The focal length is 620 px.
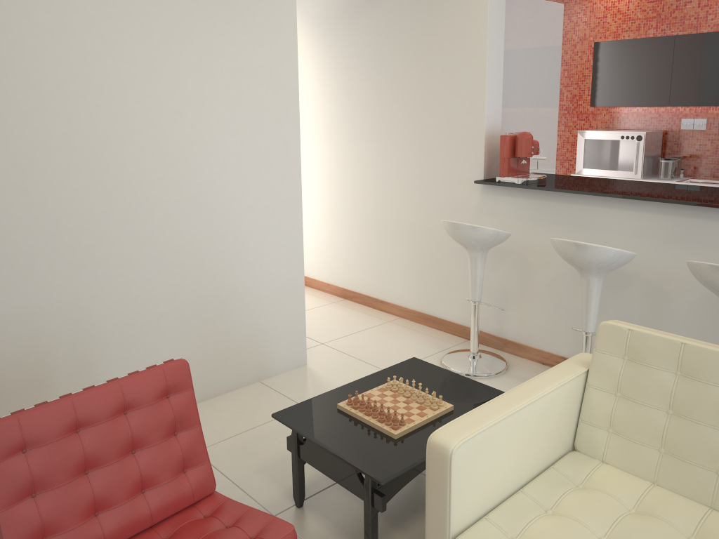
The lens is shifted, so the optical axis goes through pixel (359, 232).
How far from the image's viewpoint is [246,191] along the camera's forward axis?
146 inches

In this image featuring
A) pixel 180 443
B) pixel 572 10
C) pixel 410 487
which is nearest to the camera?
pixel 180 443

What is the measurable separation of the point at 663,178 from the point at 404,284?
2.94 m

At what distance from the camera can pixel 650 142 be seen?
6.18m

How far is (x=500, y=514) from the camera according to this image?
6.50 feet

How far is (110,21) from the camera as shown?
10.0 feet

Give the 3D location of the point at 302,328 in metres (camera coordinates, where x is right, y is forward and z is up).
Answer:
(-0.38, 4.16, -0.64)

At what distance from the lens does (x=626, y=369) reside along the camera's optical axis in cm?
224

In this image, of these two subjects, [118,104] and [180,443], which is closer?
[180,443]

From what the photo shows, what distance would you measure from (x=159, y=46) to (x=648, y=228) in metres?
2.87

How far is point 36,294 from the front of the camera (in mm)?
3003

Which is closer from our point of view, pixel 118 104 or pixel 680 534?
pixel 680 534

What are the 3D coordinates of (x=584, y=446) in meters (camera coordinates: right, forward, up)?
(0.83, 2.30, -0.79)

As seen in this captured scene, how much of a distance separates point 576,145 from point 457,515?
5978mm

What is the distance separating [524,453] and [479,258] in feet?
6.52

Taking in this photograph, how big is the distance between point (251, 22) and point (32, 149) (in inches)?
55.1

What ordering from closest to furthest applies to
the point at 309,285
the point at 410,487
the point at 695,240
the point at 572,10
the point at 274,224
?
the point at 410,487 → the point at 695,240 → the point at 274,224 → the point at 309,285 → the point at 572,10

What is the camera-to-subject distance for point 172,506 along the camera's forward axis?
215cm

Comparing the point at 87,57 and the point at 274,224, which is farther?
the point at 274,224

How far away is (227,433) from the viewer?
11.0ft

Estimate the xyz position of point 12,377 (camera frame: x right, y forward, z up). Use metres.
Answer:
(-1.66, 2.98, -0.70)

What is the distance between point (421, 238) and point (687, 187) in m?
1.89

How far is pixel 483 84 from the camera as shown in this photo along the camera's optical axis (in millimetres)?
4241
